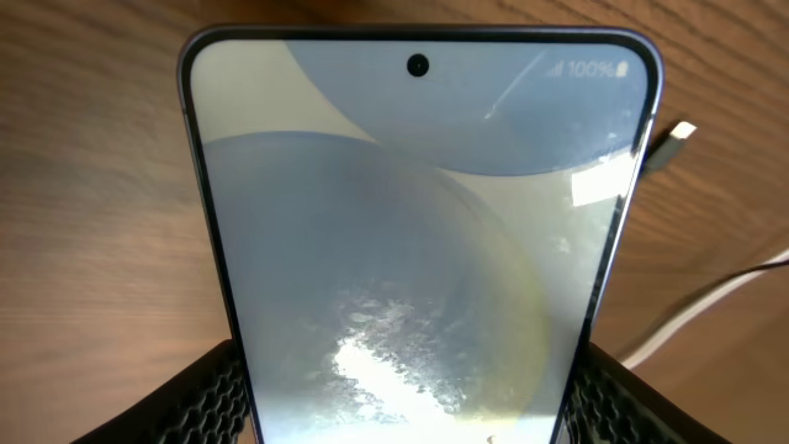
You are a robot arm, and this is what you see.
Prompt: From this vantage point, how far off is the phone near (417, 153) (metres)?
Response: 0.067 meters.

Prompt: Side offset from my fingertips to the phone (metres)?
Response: Right by 0.005 meters.

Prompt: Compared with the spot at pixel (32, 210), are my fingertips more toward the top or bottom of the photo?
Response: Bottom.

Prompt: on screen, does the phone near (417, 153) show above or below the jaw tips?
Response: Above.

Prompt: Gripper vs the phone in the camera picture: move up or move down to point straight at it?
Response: Up.

